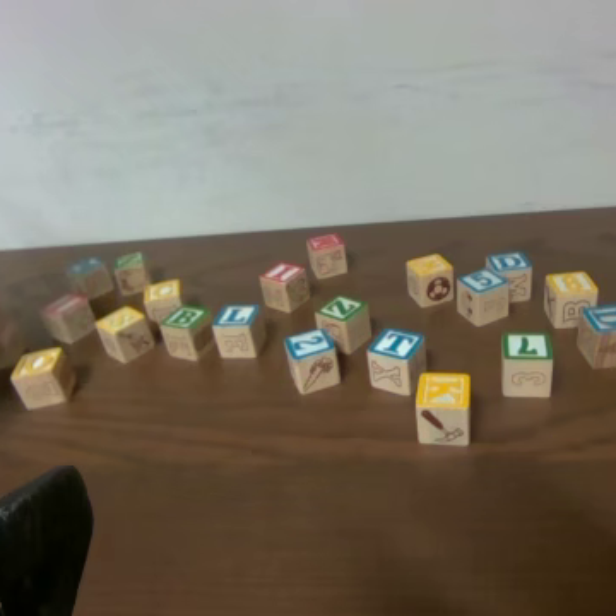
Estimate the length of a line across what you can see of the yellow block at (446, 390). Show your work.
True size: about 2.9 cm
Opposite edges: (418, 390), (469, 390)
Size in pixels = 469 - 418 = 51 px
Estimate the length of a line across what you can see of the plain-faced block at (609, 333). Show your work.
True size: about 4.1 cm
Opposite edges: (609, 305), (609, 367)
Size in pixels = 367 - 305 = 62 px
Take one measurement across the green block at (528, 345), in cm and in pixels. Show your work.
True size: about 2.9 cm
Opposite edges: (503, 345), (551, 345)
Size in pixels = 551 - 503 = 48 px
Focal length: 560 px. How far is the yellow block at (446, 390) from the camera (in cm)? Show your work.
Distance = focal length * true size / size in pixels = 560 * 2.9 / 51 = 31.8 cm
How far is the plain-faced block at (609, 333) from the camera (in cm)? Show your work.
Distance = focal length * true size / size in pixels = 560 * 4.1 / 62 = 37.0 cm
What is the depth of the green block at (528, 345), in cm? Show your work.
Distance = focal length * true size / size in pixels = 560 * 2.9 / 48 = 33.8 cm
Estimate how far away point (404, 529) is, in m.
0.28
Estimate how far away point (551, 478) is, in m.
0.30
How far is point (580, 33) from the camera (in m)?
0.50
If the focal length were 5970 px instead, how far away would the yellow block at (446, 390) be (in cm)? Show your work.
Distance = focal length * true size / size in pixels = 5970 * 2.9 / 51 = 339.5 cm
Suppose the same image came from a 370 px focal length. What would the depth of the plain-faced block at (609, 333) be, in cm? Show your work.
Distance = focal length * true size / size in pixels = 370 * 4.1 / 62 = 24.5 cm
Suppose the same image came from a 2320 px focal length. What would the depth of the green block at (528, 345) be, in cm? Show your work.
Distance = focal length * true size / size in pixels = 2320 * 2.9 / 48 = 140.2 cm
